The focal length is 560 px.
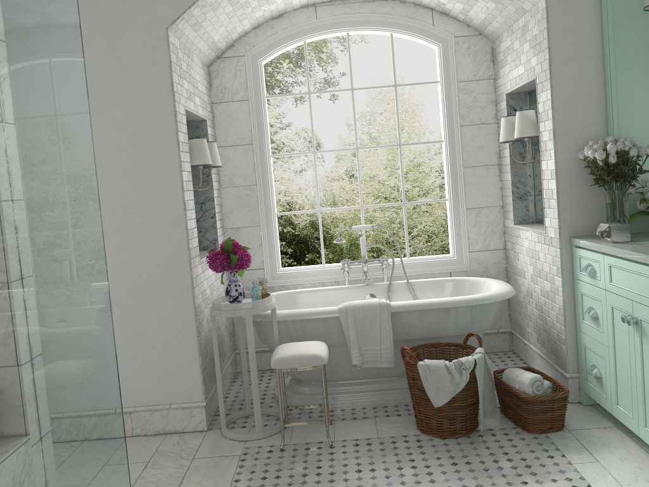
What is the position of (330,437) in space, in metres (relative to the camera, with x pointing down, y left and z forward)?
(1.41, -0.04, 3.63)

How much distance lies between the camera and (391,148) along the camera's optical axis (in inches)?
394

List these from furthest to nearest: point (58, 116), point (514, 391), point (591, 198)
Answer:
point (591, 198) > point (514, 391) > point (58, 116)

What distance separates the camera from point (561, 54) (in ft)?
12.1

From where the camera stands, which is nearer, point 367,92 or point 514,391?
point 514,391

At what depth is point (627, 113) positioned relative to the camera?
12.0ft

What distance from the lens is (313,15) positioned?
4.89m

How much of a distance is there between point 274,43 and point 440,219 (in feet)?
19.5

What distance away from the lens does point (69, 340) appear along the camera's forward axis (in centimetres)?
220

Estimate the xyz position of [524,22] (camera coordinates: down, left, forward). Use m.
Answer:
(-1.43, -1.45, 4.08)

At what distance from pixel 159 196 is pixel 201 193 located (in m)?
0.93

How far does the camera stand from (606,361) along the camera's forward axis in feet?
11.1

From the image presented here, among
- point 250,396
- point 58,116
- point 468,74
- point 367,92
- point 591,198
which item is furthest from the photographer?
point 367,92

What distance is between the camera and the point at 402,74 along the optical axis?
993cm

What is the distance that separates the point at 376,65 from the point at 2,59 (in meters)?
8.55

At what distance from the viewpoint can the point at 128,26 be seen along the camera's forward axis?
3.73m

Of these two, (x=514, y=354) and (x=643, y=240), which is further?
(x=514, y=354)

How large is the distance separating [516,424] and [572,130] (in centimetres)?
195

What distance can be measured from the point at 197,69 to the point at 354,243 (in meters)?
6.08

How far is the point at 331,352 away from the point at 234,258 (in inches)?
40.4

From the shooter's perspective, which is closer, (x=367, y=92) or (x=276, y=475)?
(x=276, y=475)

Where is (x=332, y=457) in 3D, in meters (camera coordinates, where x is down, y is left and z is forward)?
(1.42, -0.05, 3.37)

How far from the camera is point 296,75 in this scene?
9.96 metres
